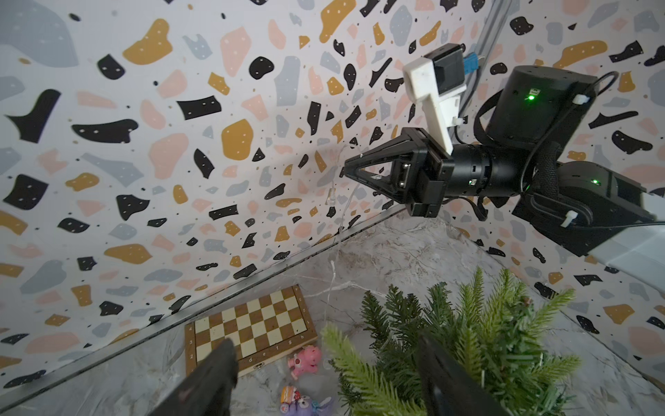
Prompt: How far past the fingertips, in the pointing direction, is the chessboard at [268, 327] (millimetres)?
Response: The chessboard at [268, 327] is 266 millimetres ahead.

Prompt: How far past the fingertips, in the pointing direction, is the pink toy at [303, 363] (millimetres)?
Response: The pink toy at [303, 363] is 213 millimetres ahead.

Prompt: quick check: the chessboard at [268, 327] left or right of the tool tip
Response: Left, as far as I can tell.

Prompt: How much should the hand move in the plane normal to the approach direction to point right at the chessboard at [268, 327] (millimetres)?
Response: It's 121 millimetres left and 312 millimetres down in the gripper's frame.

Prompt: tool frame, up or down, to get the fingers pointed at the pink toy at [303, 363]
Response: For pointing at the pink toy at [303, 363], the required vertical shift in the gripper's frame is down.

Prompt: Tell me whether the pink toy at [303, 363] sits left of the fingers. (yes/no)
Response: yes

